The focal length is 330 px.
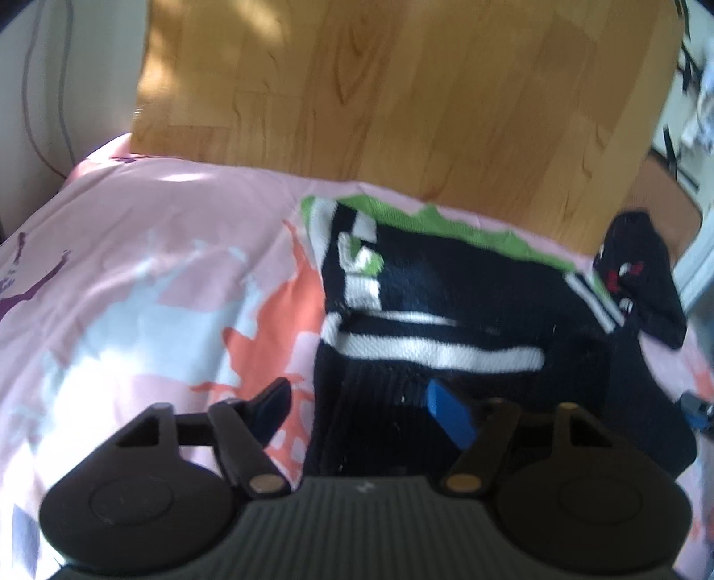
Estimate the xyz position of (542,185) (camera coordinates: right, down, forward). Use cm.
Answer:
(25.9, -17.4, 41.6)

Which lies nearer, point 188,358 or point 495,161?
point 188,358

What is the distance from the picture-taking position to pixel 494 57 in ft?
0.97

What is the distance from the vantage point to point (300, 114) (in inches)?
13.69

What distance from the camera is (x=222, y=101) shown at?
1.047 ft

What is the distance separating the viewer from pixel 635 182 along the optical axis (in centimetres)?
39.1

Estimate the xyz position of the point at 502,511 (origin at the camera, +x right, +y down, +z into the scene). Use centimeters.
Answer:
(2.5, 3.8, 4.8)

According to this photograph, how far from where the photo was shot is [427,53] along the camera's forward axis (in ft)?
0.98

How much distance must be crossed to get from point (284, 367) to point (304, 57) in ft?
1.11

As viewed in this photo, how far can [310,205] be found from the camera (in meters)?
0.28

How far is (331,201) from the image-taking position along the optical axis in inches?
11.15

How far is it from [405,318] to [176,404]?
0.15 m

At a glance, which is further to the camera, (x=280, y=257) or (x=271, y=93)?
(x=271, y=93)

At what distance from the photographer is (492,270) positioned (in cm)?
29.4

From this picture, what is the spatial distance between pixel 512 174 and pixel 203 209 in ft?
1.29

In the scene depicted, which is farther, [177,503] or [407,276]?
[407,276]

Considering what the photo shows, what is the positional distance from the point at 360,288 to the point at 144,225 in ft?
0.66
